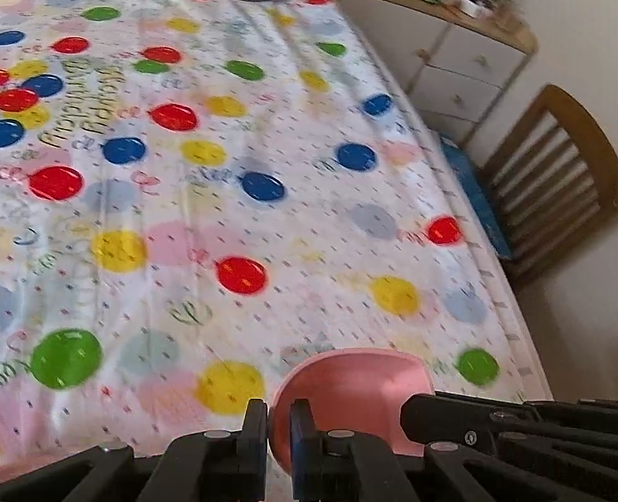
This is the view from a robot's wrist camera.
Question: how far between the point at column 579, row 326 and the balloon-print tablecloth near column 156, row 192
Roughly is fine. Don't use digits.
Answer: forty-two inches

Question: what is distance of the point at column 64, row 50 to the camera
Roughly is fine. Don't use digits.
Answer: nineteen inches

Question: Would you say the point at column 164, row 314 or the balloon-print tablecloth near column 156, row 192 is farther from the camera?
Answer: the balloon-print tablecloth near column 156, row 192

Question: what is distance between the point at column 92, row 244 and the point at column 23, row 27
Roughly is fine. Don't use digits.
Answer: fifteen inches

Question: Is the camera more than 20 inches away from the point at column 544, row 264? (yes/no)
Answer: yes

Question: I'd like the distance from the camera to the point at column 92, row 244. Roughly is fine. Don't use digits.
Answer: fourteen inches

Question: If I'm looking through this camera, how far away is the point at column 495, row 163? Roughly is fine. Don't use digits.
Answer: forty-nine inches

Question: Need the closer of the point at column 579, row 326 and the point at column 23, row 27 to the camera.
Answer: the point at column 23, row 27

